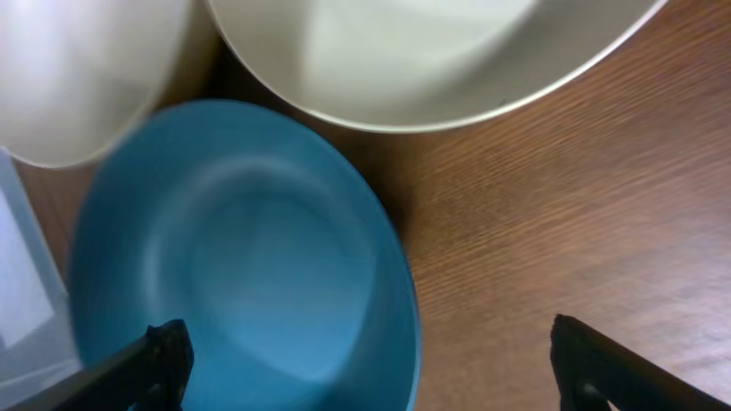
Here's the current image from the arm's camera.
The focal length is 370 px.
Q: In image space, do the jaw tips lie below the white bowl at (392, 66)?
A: yep
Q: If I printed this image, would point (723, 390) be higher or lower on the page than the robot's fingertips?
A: lower
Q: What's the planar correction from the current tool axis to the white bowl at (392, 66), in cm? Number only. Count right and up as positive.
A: [1.5, 5.6]
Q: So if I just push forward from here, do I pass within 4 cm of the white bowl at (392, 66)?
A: nope
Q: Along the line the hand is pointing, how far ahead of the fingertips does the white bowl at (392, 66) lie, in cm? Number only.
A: 13.6
